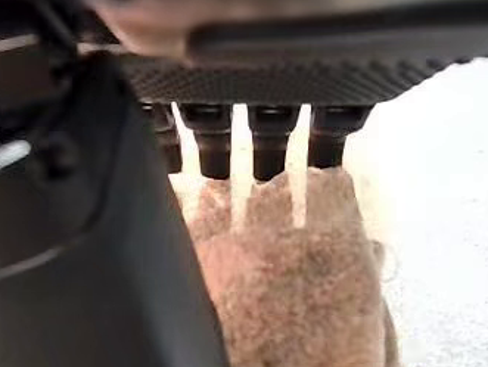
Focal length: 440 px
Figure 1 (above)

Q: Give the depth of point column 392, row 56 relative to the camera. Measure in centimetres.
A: 6.6 cm
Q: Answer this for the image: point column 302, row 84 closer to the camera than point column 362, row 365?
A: Yes
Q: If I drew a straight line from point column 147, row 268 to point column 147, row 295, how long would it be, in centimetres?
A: 0.4 cm
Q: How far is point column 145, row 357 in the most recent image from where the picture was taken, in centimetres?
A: 6.6 cm
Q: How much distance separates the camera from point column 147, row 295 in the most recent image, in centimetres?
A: 6.4 cm
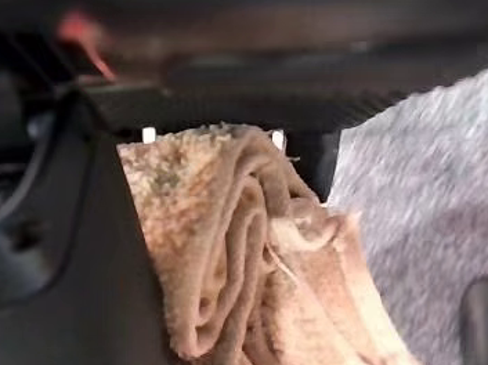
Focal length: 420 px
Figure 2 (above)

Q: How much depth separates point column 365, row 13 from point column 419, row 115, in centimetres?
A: 45.7 cm
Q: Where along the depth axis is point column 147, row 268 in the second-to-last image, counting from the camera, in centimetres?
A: 6.4 cm
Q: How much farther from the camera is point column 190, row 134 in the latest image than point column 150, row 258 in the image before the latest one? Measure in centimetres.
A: 2.4 cm
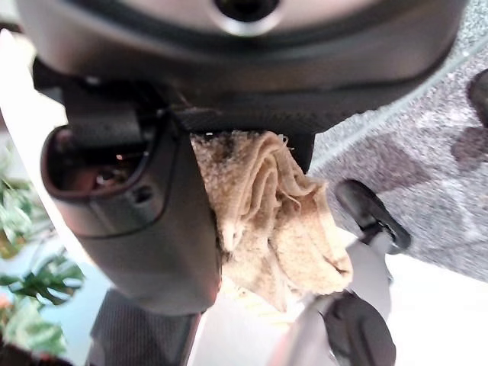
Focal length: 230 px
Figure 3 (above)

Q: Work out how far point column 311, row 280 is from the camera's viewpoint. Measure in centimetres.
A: 11.4 cm
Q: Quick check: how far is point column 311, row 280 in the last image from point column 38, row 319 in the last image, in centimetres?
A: 114.4 cm
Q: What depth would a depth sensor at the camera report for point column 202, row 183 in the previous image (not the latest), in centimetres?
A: 8.6 cm
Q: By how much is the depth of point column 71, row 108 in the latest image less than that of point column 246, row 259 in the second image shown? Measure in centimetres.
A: 5.0 cm
